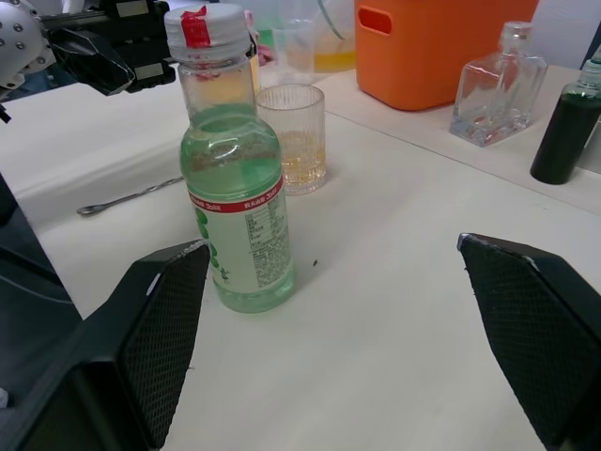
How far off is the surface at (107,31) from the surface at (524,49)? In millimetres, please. 408
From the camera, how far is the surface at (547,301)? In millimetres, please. 67
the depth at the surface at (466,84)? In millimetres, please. 429
